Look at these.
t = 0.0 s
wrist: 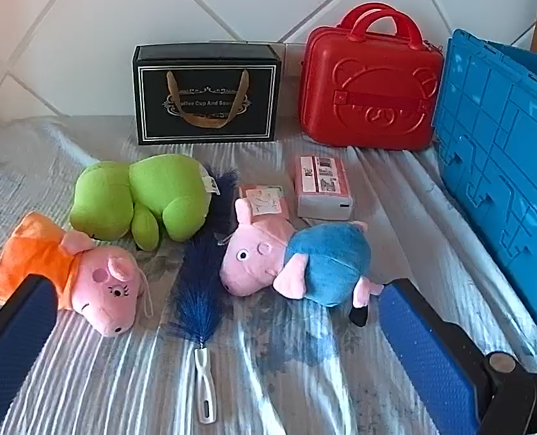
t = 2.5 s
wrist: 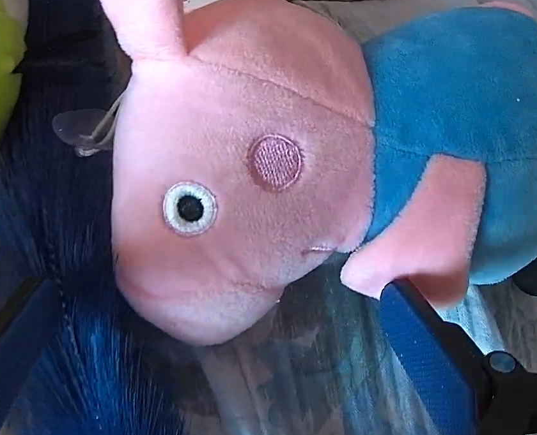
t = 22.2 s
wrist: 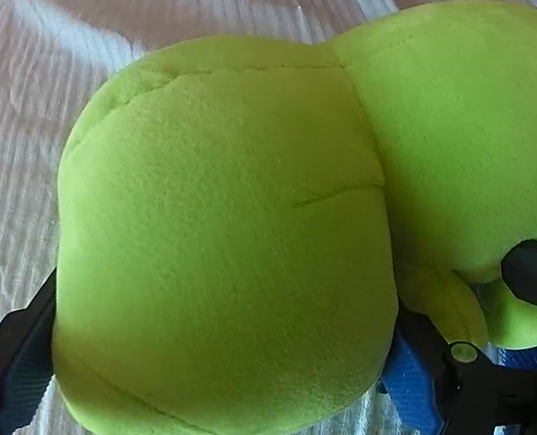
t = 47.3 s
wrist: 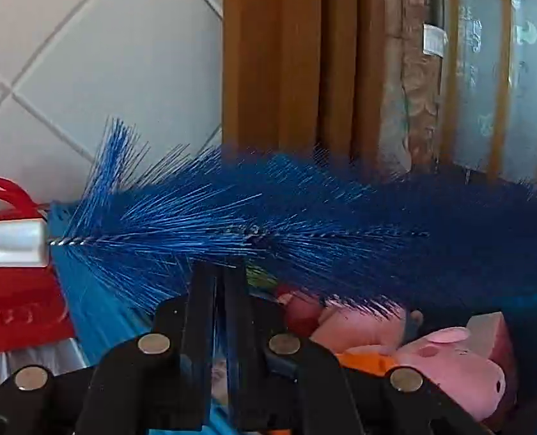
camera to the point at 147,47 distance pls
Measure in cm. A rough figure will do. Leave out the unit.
71
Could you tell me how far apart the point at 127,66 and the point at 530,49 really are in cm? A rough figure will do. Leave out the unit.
128
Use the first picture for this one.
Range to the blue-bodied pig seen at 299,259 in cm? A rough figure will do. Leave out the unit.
48
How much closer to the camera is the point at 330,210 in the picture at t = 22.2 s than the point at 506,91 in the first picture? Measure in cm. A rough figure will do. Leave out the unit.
39
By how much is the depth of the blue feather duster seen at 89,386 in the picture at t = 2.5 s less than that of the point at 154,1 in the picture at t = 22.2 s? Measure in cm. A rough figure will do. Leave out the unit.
11
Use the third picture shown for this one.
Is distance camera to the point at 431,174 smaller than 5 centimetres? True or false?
False.
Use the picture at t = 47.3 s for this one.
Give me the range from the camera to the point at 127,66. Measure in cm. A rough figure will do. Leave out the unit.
69
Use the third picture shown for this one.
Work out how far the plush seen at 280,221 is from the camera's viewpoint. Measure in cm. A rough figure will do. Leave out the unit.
8
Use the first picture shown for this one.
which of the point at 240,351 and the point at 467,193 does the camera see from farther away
point at 467,193
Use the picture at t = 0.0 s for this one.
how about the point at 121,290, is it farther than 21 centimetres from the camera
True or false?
True.
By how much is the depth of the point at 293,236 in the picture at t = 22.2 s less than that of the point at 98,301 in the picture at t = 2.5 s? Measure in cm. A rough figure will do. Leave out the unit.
4
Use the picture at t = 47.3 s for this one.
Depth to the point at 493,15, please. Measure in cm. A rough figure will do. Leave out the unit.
111
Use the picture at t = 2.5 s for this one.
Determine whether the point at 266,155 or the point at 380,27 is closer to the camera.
point at 266,155
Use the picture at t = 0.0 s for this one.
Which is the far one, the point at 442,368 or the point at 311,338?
point at 311,338
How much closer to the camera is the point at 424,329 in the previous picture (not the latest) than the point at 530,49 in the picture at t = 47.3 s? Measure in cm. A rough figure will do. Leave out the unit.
96
